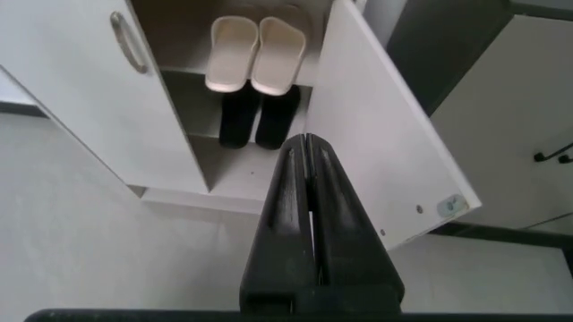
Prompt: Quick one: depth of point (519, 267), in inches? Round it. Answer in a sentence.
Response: Along the camera's viewing axis, point (519, 267) is 43 in out.

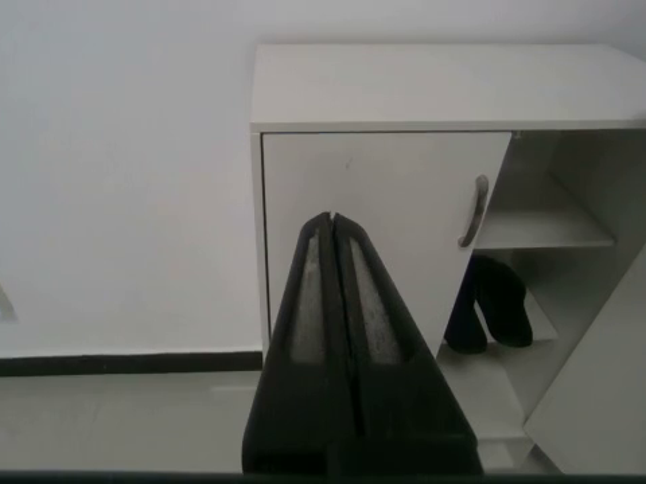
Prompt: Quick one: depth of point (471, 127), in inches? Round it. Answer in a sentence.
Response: Along the camera's viewing axis, point (471, 127) is 18 in out.

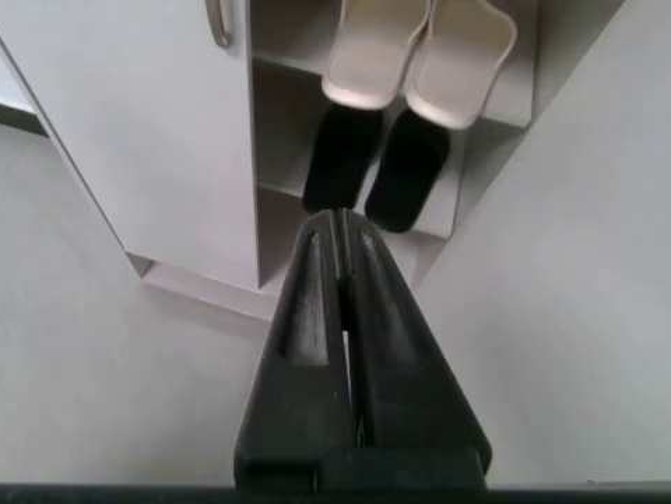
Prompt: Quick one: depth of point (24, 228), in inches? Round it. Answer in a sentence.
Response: Along the camera's viewing axis, point (24, 228) is 41 in out.

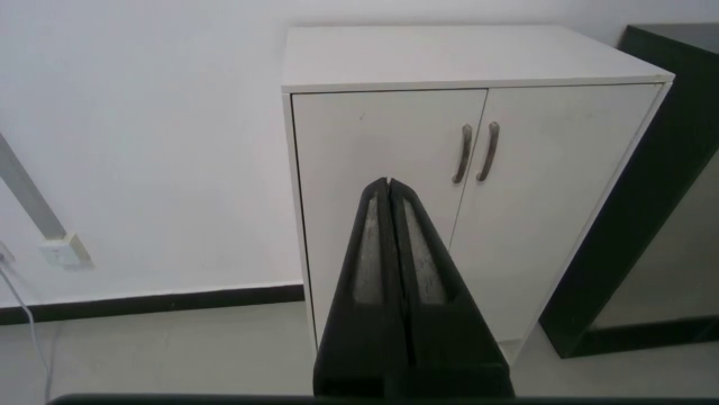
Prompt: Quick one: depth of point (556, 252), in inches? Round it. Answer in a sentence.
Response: Along the camera's viewing axis, point (556, 252) is 29 in out.

